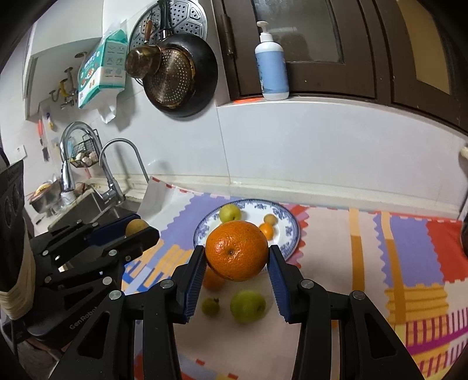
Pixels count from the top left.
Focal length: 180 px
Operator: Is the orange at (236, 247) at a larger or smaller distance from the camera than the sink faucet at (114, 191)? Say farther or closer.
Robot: closer
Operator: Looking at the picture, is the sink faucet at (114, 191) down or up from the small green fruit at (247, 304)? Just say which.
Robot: up
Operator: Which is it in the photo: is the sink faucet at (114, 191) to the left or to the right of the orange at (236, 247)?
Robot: left
